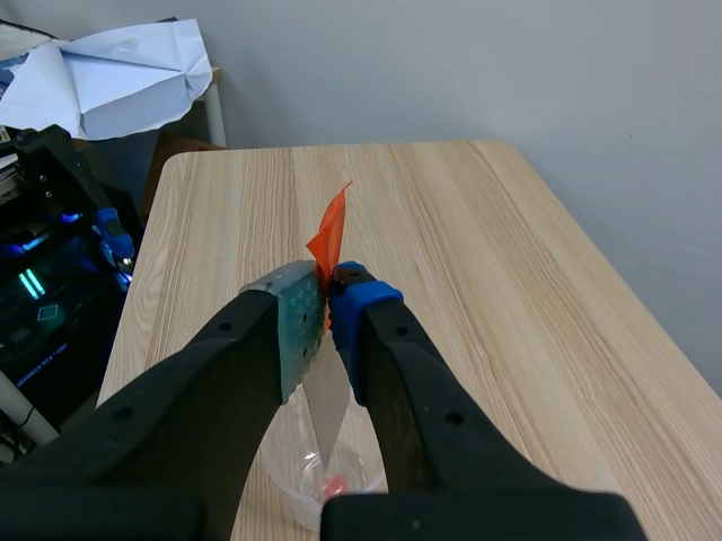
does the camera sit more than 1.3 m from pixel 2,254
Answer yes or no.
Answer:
no
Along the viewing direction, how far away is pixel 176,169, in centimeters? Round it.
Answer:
About 68 cm.
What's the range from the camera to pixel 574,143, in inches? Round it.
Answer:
28 in, roughly.
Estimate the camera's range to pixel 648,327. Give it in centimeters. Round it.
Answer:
About 49 cm from the camera.
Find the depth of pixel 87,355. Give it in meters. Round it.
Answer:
Somewhere near 1.10 m.
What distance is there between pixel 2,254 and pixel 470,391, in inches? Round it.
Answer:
Around 40 in, point to point.
